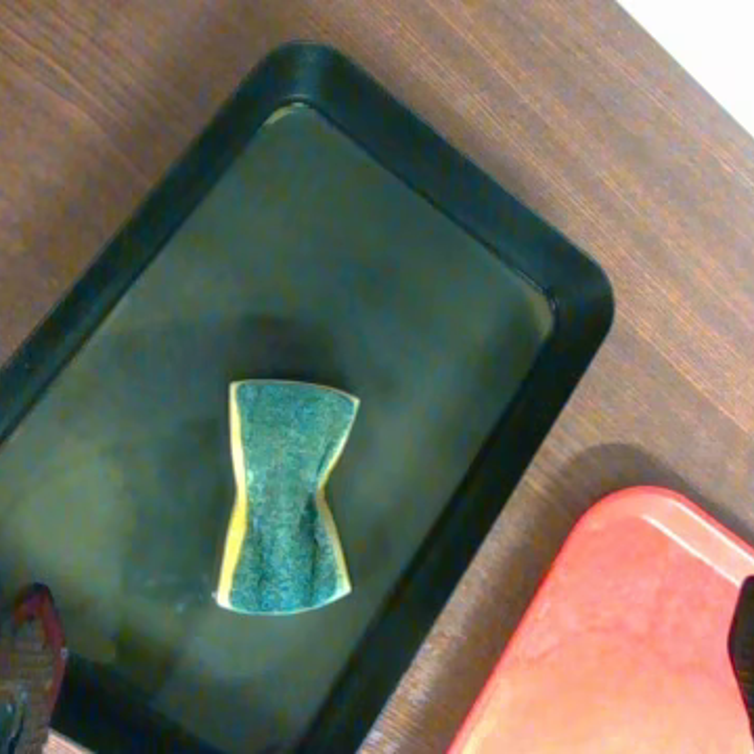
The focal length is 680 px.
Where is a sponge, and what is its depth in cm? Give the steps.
Location: (281, 574)
Opposite edges: (282, 613), (298, 383)
Size in pixels = √((298 − 282)² + (613 − 383)²) = 231 px
True size ≈ 9.1 cm
Distance from the camera = focal length × true size ÷ size in pixels = 680 × 9.1 ÷ 231 = 26.8 cm
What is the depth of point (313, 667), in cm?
29.6
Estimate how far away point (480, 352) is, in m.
0.333
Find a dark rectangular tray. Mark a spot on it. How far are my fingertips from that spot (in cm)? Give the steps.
Where the fingertips would meet: pixel (394, 620), depth ≈ 9.5 cm
Dark rectangular tray: pixel (327, 260), depth ≈ 31.6 cm
Forward = object depth − fingertip depth = 31.6 − 9.5 = 22.1 cm
Right of the fingertips ≈ -3.3 cm
Down from the fingertips ≈ -8.9 cm
Straight-line distance = √(forward² + right² + down²) = √(22.1² + (-3.3)² + (-8.9)²) = 24.1 cm
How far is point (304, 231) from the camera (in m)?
0.315
